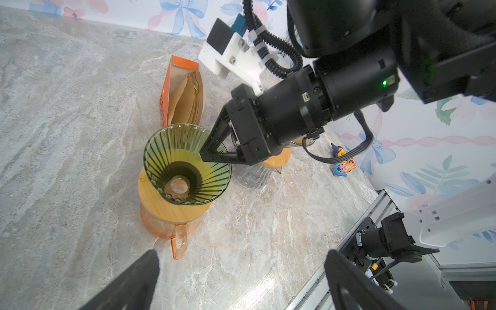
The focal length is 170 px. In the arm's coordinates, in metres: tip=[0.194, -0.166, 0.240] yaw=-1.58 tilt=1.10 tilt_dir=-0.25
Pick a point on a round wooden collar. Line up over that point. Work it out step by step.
Round wooden collar: at (160, 206)
Where the gripper would land: (178, 274)
Error right in the image ≈ -0.048 m
Error up in the image ≈ 0.062 m
Image right, in the arm's axes = (cos(yaw), sin(yaw)) = (cos(-1.58), sin(-1.58)) = (-0.009, -1.000)
Image up, in the arm's axes = (-sin(yaw), cos(yaw)) = (1.000, -0.009)
Move = error right · image right + error up · image up = -0.048 · (-0.009, -1.000) + 0.062 · (1.000, -0.009) = (0.062, 0.047) m
Goal = tip + move = (0.194, -0.166) + (0.062, 0.047) = (0.256, -0.119) m
Length of the move = √(0.062² + 0.047²) = 0.078 m
Lined up before moving (within 0.02 m)? 0.078 ≥ 0.02, so no
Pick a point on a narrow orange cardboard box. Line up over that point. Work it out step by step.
Narrow orange cardboard box: at (165, 99)
Where the gripper would land: (178, 274)
Error right in the image ≈ -0.086 m
Error up in the image ≈ 0.269 m
Image right, in the arm's axes = (cos(yaw), sin(yaw)) = (cos(-1.58), sin(-1.58)) = (-0.009, -1.000)
Image up, in the arm's axes = (-sin(yaw), cos(yaw)) = (1.000, -0.009)
Move = error right · image right + error up · image up = -0.086 · (-0.009, -1.000) + 0.269 · (1.000, -0.009) = (0.270, 0.084) m
Goal = tip + move = (0.194, -0.166) + (0.270, 0.084) = (0.464, -0.082) m
Length of the move = √(0.270² + 0.084²) = 0.283 m
Lined up before moving (within 0.02 m)? 0.283 ≥ 0.02, so no
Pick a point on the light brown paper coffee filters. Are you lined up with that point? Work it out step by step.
Light brown paper coffee filters: at (187, 99)
Where the gripper would land: (178, 274)
Error right in the image ≈ -0.047 m (measured in the arm's xy plane; from this camera angle, the point appears right of the landing spot)
Error up in the image ≈ 0.274 m
Image right, in the arm's axes = (cos(yaw), sin(yaw)) = (cos(-1.58), sin(-1.58)) = (-0.009, -1.000)
Image up, in the arm's axes = (-sin(yaw), cos(yaw)) = (1.000, -0.009)
Move = error right · image right + error up · image up = -0.047 · (-0.009, -1.000) + 0.274 · (1.000, -0.009) = (0.274, 0.045) m
Goal = tip + move = (0.194, -0.166) + (0.274, 0.045) = (0.468, -0.121) m
Length of the move = √(0.274² + 0.045²) = 0.278 m
Lined up (within 0.02 m)? 0.278 ≥ 0.02, so no
